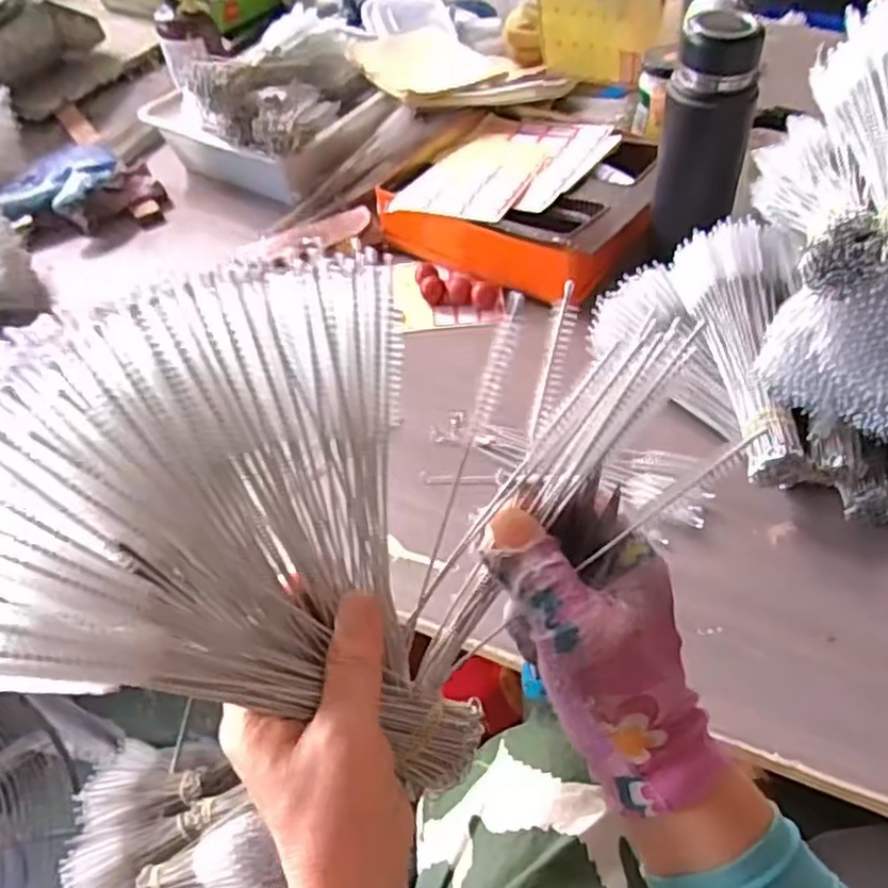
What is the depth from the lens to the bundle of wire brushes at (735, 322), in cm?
60.8
